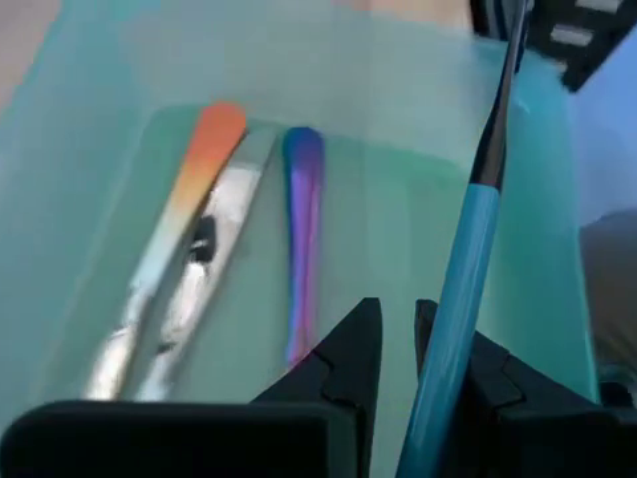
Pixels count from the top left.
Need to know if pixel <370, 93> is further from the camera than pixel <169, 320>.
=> yes
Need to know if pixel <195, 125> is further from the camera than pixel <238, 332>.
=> yes
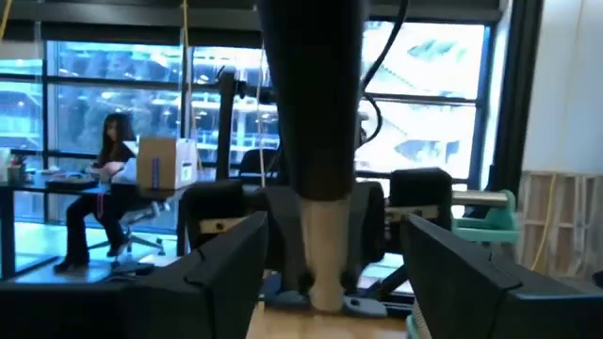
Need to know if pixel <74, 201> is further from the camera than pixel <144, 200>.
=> yes
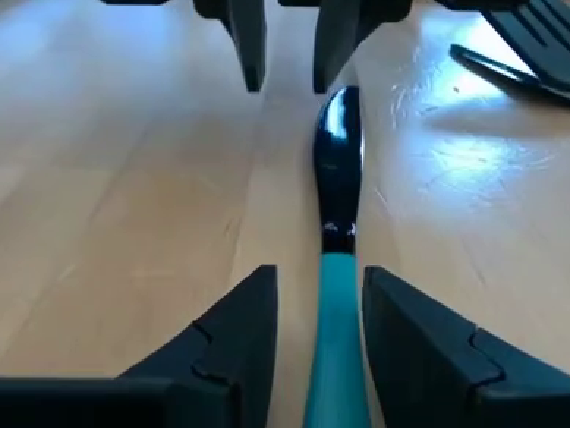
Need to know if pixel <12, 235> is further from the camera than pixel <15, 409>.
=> yes
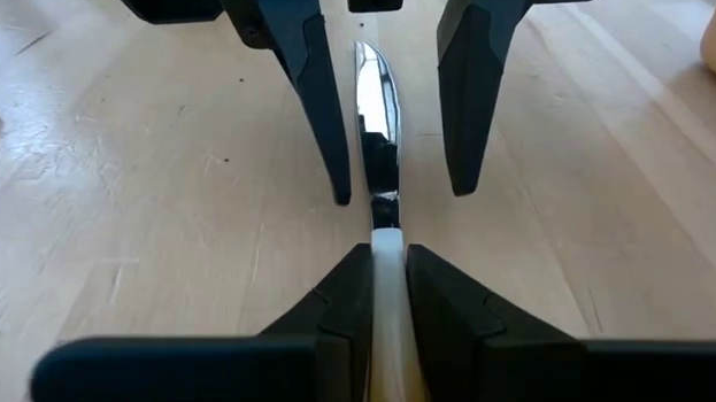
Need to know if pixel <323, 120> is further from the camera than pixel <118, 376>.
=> yes
